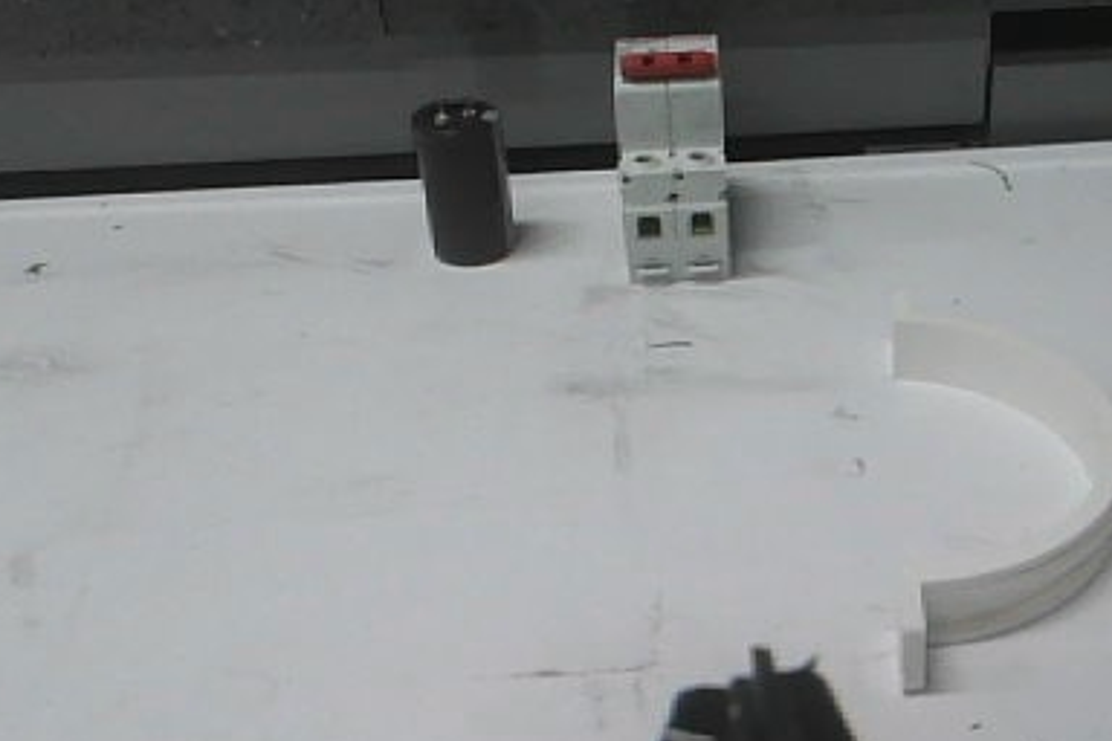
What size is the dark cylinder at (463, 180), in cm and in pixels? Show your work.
True size ≈ 5.5 cm
Endpoints: (453, 102), (475, 263)
Size in the image = √((475 − 453)² + (263 − 102)²) = 162 px
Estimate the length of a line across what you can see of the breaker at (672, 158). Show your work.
True size ≈ 3.3 cm
Endpoints: (620, 162), (721, 156)
Size in the image = √((721 − 620)² + (162 − 156)²) = 101 px
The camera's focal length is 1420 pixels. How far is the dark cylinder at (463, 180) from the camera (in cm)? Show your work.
Depth = focal length × true size ÷ size in the image = 1420 × 5.5 ÷ 162 = 48.2 cm
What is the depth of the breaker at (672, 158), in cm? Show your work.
Depth = focal length × true size ÷ size in the image = 1420 × 3.3 ÷ 101 = 46.4 cm
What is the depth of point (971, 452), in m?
0.402
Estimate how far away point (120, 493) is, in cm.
40.1
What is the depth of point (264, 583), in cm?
36.7
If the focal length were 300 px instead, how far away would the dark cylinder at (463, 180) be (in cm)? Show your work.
Depth = focal length × true size ÷ size in the image = 300 × 5.5 ÷ 162 = 10.2 cm
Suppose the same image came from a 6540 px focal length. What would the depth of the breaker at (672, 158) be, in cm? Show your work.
Depth = focal length × true size ÷ size in the image = 6540 × 3.3 ÷ 101 = 213.7 cm
